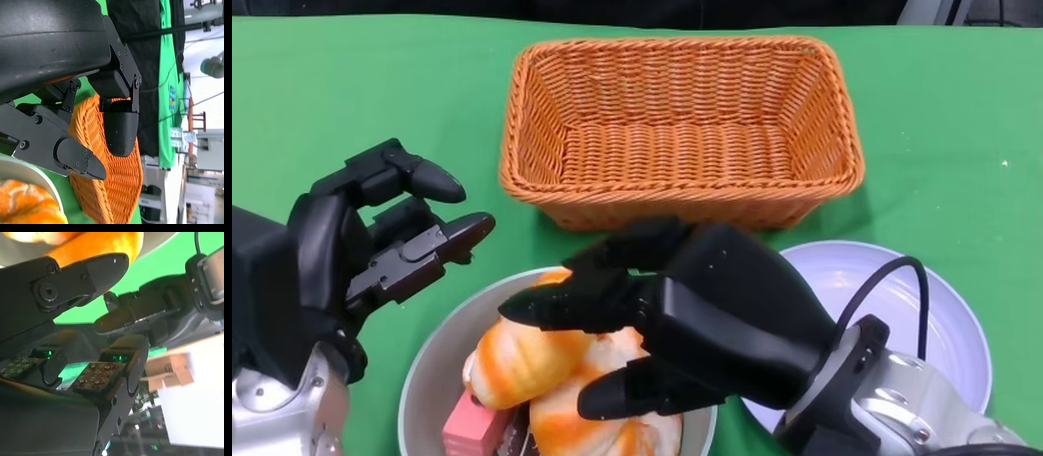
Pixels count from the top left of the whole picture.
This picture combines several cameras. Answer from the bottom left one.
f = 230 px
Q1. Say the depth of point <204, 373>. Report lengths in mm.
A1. Roughly 2380 millimetres.

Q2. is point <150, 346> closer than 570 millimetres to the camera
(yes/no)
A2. Yes.

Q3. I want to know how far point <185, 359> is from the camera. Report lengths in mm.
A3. 2442 millimetres.

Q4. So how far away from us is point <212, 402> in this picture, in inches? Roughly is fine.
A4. Approximately 93 inches.

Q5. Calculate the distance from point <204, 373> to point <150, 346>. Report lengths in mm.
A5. Just about 2270 millimetres.

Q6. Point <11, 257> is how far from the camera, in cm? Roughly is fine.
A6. 23 centimetres or so.

